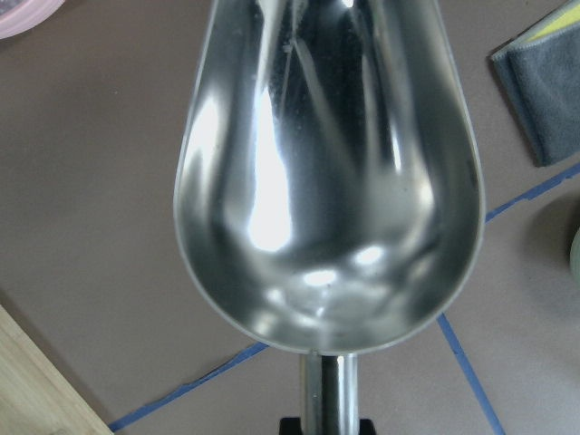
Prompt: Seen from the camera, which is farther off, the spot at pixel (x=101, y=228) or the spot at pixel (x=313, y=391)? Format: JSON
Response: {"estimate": "spot at pixel (x=101, y=228)"}

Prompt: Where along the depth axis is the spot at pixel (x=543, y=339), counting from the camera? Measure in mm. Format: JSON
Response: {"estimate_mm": 441}

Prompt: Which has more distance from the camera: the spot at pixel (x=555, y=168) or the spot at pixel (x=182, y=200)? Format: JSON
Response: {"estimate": "spot at pixel (x=555, y=168)"}

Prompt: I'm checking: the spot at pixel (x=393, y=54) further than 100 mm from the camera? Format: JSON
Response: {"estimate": true}

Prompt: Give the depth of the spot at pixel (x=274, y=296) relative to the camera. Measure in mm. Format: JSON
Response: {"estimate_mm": 144}

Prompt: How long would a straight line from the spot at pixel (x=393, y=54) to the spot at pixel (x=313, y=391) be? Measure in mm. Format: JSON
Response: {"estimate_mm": 127}

